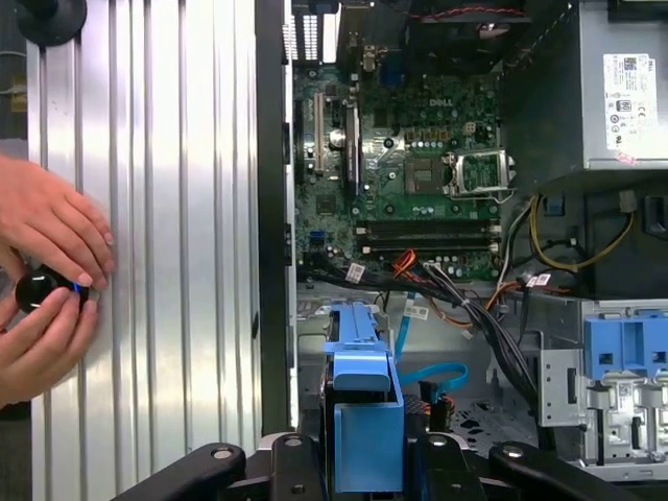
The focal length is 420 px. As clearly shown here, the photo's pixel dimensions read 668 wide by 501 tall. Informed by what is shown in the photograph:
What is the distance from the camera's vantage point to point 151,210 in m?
0.47

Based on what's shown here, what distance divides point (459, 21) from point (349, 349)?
1.061 ft

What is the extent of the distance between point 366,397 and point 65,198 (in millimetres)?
443

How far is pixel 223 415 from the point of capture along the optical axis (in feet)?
1.56

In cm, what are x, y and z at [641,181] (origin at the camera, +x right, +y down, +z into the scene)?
(28.2, -6.7, 37.3)

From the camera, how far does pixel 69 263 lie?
16.45 inches

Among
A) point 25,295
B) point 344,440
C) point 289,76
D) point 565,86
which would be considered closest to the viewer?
point 344,440

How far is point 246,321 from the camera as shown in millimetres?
473

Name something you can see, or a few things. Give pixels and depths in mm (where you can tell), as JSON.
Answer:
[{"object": "loose blue cable", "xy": [450, 366]}, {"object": "slatted table", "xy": [167, 210], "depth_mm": 473}]

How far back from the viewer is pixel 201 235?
1.555 ft

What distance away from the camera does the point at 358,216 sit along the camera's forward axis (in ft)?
1.52

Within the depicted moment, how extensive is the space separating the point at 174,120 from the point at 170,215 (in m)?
0.11

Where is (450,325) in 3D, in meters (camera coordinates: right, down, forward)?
(0.138, 0.081, 0.481)

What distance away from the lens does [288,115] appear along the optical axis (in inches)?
12.21

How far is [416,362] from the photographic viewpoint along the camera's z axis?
480 millimetres

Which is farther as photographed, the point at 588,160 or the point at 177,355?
the point at 177,355

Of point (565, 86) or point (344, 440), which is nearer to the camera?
point (344, 440)

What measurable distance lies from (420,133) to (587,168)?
18.5cm
